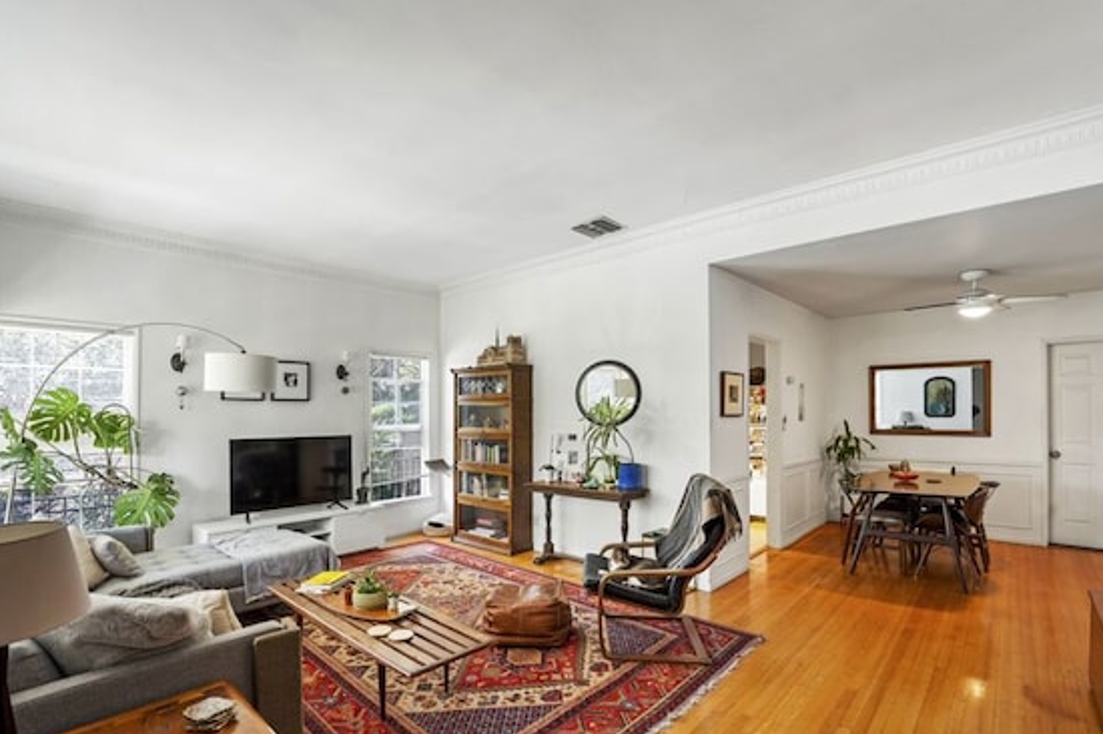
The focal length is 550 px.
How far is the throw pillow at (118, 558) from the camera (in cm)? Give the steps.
Opposite edges: (93, 535), (133, 577)
True size ≈ 33.8 cm
Apparent size = √((133 - 93)² + (577 - 535)²) = 58 px
Depth = focal length · true size / apparent size = 550 · 33.8 / 58 = 320.5 cm
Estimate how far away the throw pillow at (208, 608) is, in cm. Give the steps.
Opposite edges: (175, 597), (241, 627)
True size ≈ 30.0 cm
Apparent size = √((241 - 175)² + (627 - 597)²) = 72 px
Depth = focal length · true size / apparent size = 550 · 30.0 / 72 = 229.2 cm
